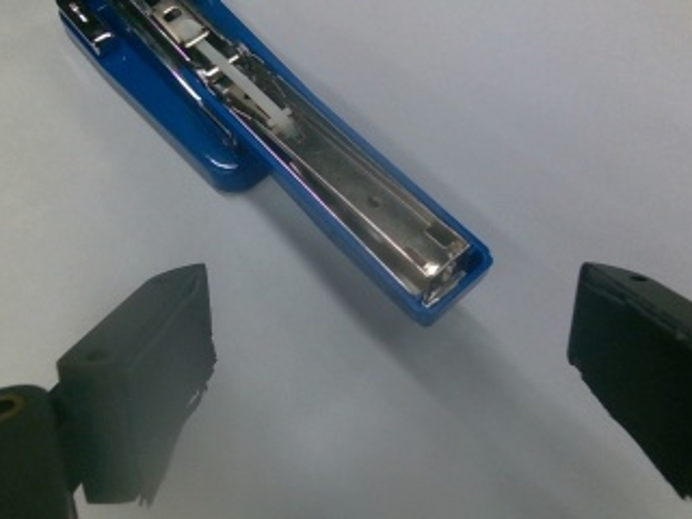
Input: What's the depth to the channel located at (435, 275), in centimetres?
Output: Around 11.0 centimetres.
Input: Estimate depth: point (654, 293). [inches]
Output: Somewhere near 3.2 inches.
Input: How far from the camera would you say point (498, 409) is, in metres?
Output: Its depth is about 0.132 metres.
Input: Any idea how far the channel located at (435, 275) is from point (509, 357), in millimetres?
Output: Around 46 millimetres, point to point.
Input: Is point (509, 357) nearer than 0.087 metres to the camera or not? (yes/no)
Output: no
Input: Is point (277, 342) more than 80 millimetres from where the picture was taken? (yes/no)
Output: yes
